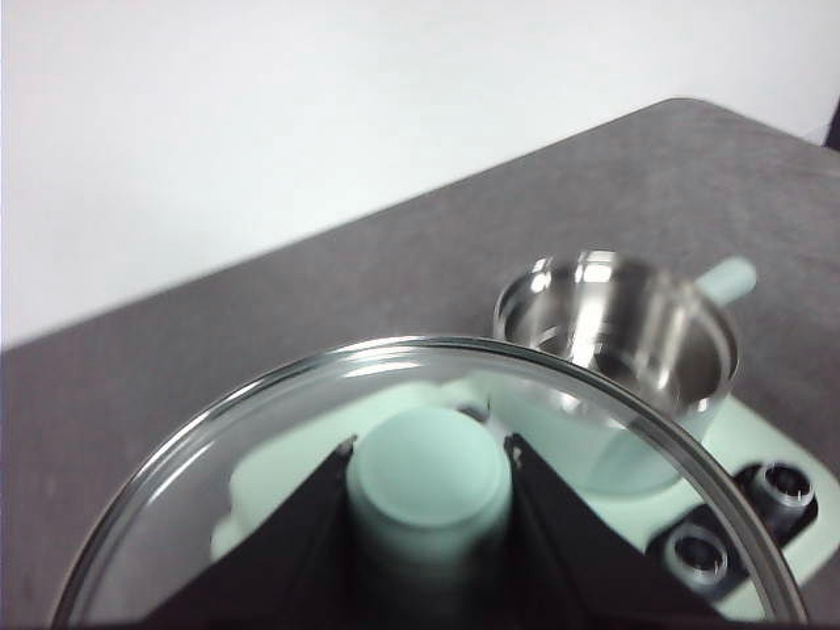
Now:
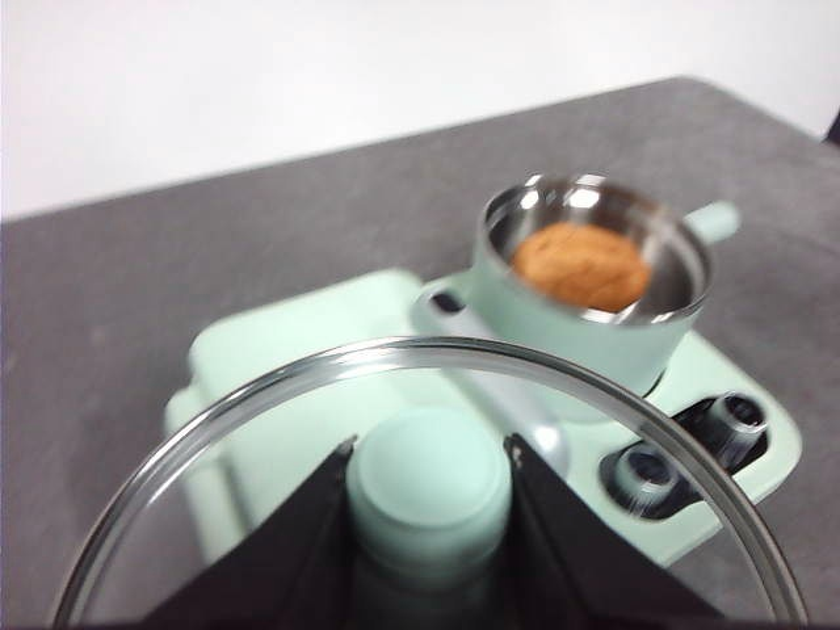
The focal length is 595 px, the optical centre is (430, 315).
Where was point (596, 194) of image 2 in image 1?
[608, 269]
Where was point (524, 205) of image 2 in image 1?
[535, 288]
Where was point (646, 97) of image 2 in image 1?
[642, 125]
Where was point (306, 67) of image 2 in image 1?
[304, 152]
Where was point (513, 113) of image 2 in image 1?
[511, 160]
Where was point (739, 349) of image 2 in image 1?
[771, 394]
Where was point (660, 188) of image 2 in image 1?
[668, 223]
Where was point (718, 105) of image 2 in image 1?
[715, 125]
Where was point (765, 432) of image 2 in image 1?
[814, 500]
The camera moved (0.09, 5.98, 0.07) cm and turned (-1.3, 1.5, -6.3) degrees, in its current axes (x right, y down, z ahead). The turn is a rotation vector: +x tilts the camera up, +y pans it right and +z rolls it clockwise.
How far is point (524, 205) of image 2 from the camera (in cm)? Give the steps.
Same point in image 1: (535, 288)
Lens distortion: small
With the camera's turn undone = (535, 288) rotated by (1.3, -1.5, 6.3) degrees = (522, 285)
Parallax in y = 285 - 205 = 80 px
Pixels from centre = 285 - 315 = -30 px
Depth = (focal length · move down - pixels from centre · move ahead) / parallax = (595 · 5.98 - (-30) · 0.07) / 80 = (3558.1 - (-2.1)) / 80 = 3560.2 / 80 = 44.5 cm
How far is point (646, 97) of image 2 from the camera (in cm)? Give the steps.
Same point in image 1: (642, 125)
Lens distortion: small
With the camera's turn undone = (642, 125) rotated by (1.3, -1.5, 6.3) degrees = (646, 135)
Parallax in y = 135 - 97 = 38 px
Pixels from centre = 135 - 315 = -180 px
Depth = (focal length · move down - pixels from centre · move ahead) / parallax = (595 · 5.98 - (-180) · 0.07) / 38 = (3558.1 - (-12.6)) / 38 = 3570.7 / 38 = 94.0 cm
